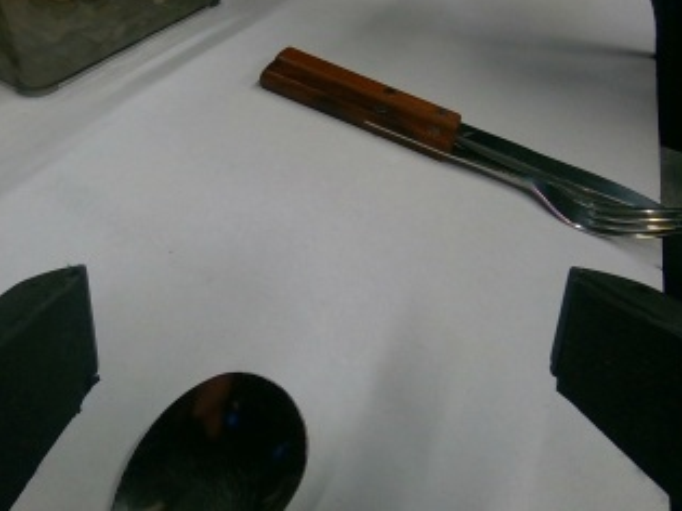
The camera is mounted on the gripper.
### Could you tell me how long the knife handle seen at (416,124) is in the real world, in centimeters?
Approx. 9.6cm

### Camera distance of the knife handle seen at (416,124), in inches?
Approx. 8.6in

